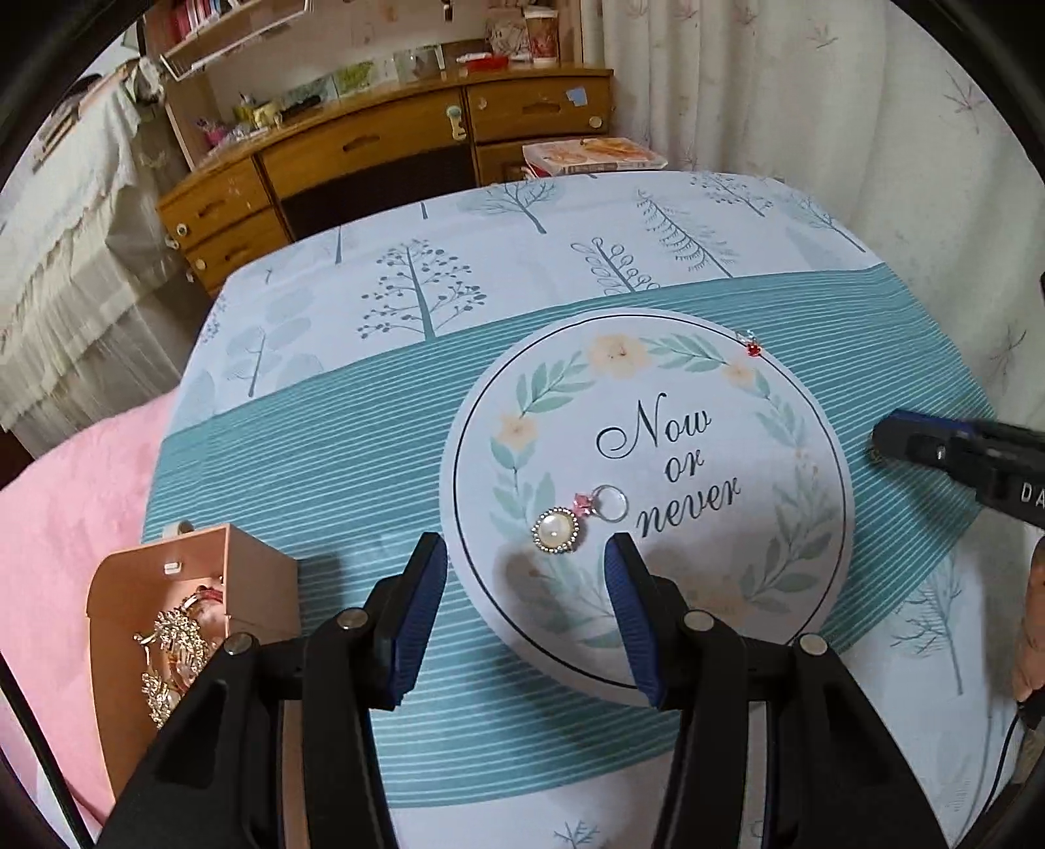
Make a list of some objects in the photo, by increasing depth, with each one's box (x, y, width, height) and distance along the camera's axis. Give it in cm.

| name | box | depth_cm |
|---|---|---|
| white round placemat | [440, 309, 414, 395] | 16.4 |
| orange book | [523, 136, 144, 40] | 61.9 |
| wooden desk | [159, 65, 453, 230] | 69.5 |

